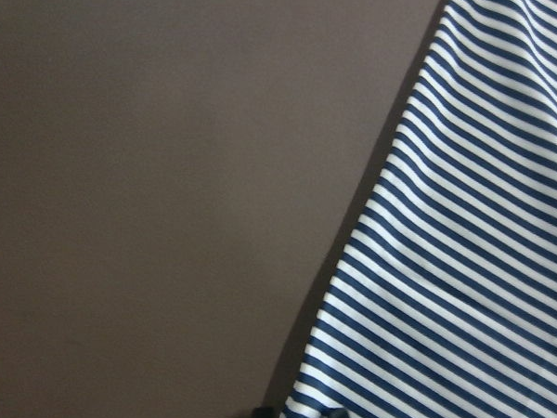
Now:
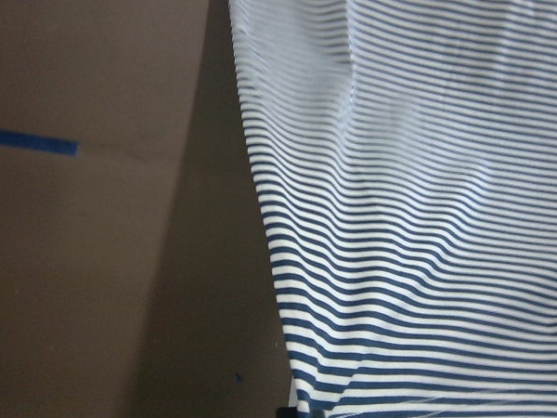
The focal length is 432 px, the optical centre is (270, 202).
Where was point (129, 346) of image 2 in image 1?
out of view
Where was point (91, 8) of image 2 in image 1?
[18, 213]
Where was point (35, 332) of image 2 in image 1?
out of view
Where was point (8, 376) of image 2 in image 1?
out of view
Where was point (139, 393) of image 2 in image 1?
out of view
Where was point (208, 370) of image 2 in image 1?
out of view
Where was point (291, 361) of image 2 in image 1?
moved
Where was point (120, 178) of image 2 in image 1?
out of view
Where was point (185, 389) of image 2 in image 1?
out of view
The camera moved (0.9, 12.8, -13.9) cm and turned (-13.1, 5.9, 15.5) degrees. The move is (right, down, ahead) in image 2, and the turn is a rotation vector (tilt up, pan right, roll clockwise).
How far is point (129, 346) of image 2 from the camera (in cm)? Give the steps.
Match in image 1: out of view, so can't triangulate
Depth by eye ≈ 30.4 cm
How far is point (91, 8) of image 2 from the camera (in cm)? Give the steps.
Match in image 1: (18, 213)
Lens distortion: small
Corrected for the turn = (18, 213) rotated by (13.1, -5.9, -15.5) degrees = (-46, 191)
Shift in y = 191 - 8 = 183 px
Pixels from centre = 191 - 202 = -11 px
Depth = (focal length * move down - pixels from centre * move ahead) / shift = (432 * 12.8 - (-11) * (-13.9)) / 183 = (5529.6 - 152.9) / 183 = 5376.7 / 183 = 29.4 cm
